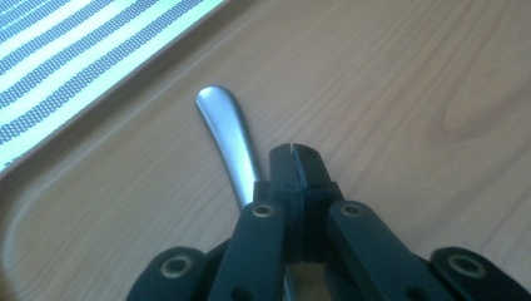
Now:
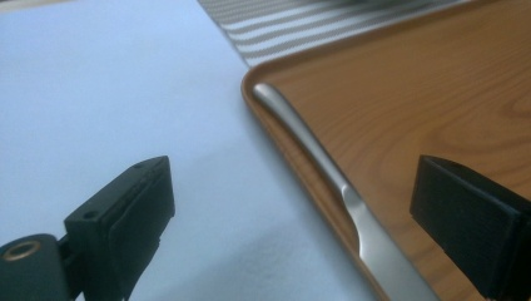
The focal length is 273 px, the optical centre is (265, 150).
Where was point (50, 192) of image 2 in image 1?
out of view
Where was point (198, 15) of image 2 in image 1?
out of view
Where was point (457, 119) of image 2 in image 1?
[363, 176]
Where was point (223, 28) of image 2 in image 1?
out of view
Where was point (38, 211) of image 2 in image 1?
out of view
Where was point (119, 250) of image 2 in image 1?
on the gripper
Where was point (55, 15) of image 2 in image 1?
out of view
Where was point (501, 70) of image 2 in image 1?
[422, 35]
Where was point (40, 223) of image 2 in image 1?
out of view
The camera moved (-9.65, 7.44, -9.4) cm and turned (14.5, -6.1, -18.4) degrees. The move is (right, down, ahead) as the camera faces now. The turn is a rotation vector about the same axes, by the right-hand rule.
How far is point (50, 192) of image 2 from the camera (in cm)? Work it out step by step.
In image 1: out of view, so can't triangulate
Depth by eye ≈ 16.5 cm
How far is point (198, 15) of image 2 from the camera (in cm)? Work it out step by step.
In image 1: out of view, so can't triangulate
Depth by eye ≈ 29.4 cm
